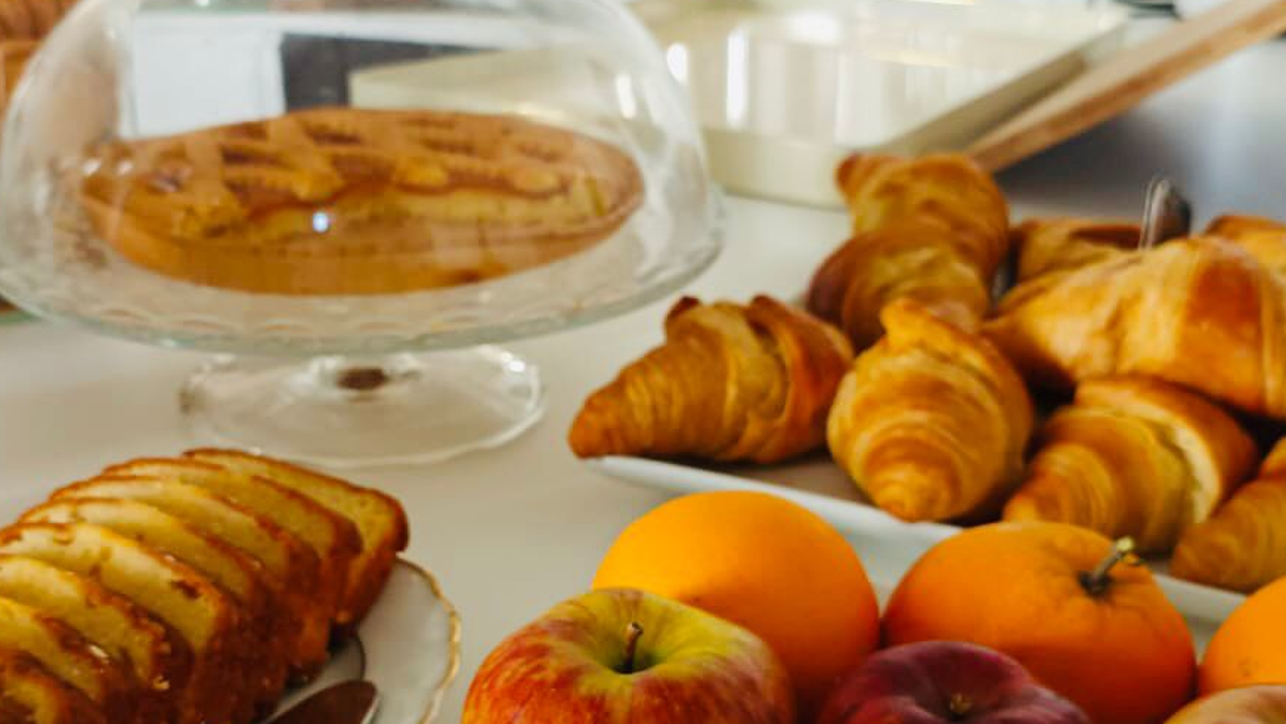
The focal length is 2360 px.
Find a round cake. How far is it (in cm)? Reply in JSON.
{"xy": [358, 201], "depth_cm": 87.5}
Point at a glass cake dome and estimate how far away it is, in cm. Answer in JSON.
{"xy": [350, 173], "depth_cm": 88.9}
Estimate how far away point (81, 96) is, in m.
0.934
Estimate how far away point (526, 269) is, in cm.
87.0
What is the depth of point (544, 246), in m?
0.879
